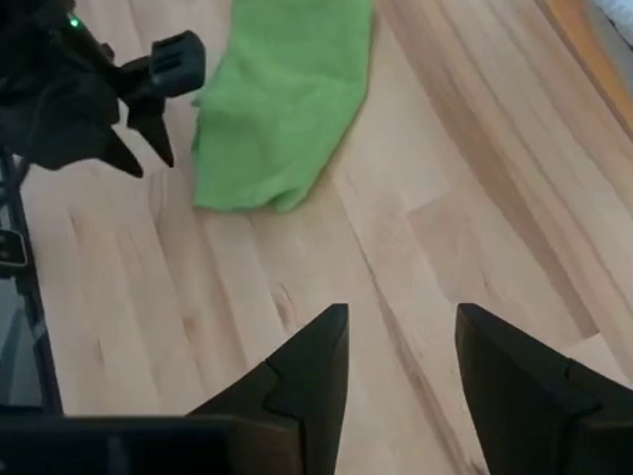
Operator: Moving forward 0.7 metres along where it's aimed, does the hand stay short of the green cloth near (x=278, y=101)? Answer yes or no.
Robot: No.
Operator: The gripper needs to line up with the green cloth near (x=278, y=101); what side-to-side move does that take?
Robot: Approximately 9.9 centimetres left.
